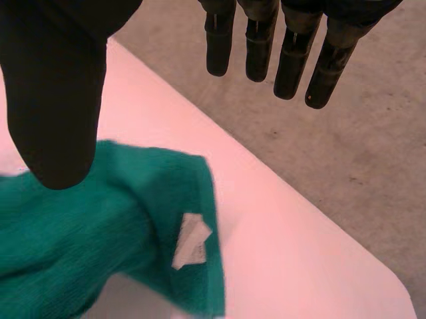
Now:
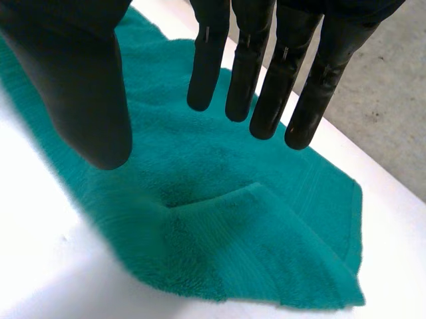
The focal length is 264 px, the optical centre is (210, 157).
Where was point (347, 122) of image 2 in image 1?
[252, 140]
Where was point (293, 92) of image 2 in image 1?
[202, 113]
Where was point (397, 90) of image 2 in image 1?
[289, 110]
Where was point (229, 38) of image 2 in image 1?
[138, 59]
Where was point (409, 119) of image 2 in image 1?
[300, 137]
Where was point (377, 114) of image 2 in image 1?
[275, 132]
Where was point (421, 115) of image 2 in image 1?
[309, 133]
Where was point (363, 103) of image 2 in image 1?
[263, 122]
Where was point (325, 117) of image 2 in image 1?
[233, 135]
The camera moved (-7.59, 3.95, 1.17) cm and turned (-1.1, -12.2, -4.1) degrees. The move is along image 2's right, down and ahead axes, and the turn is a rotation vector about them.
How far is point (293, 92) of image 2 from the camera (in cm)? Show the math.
Same point in image 1: (202, 113)
Lens distortion: small
Without the rotation = (202, 113) rotated by (1.1, 12.2, 4.1) degrees = (262, 109)
Disparity in x = 262 - 293 = -31 px
Pixels from centre = 262 - 210 = 52 px
Depth = (focal length × move right - pixels from centre × move ahead) / disparity = (264 × (-7.59) - 52 × 1.17) / (-31) = (-2003.76 - 60.84) / (-31) = -2064.6 / (-31) = 66.6 cm
